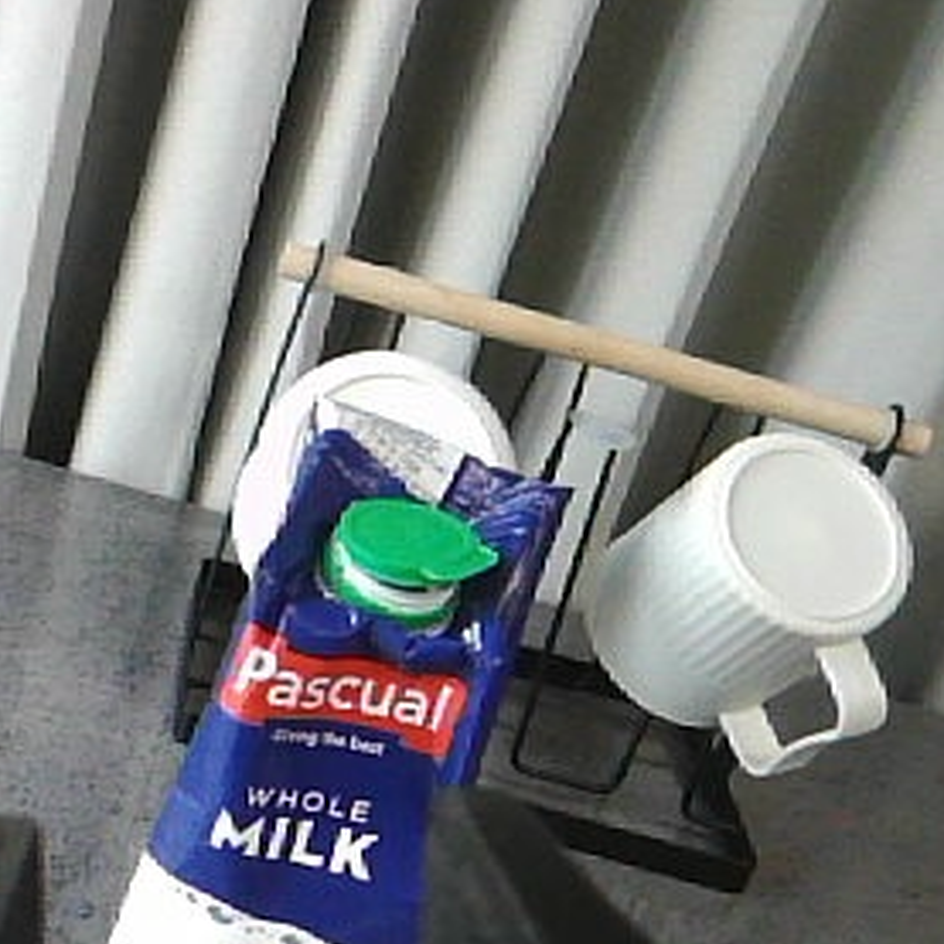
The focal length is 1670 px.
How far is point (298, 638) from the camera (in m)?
0.345
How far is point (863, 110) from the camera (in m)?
0.735
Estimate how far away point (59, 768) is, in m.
0.586
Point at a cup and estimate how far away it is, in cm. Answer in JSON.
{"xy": [758, 581], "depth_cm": 55.9}
